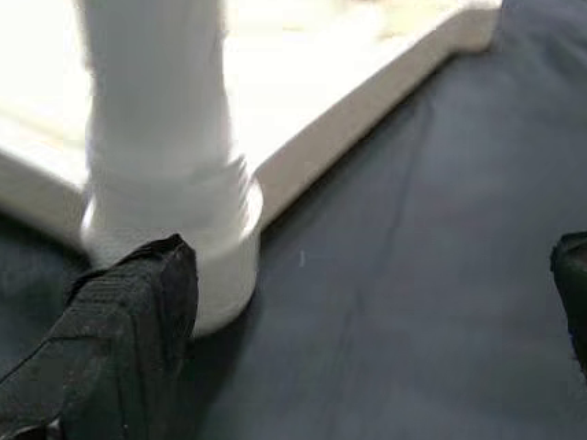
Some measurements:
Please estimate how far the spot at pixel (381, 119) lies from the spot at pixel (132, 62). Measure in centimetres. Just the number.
19.7
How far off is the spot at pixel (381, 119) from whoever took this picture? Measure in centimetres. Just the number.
30.3
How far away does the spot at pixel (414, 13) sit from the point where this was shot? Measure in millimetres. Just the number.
380
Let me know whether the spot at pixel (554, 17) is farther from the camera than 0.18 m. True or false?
true
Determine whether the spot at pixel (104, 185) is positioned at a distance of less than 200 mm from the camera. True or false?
true
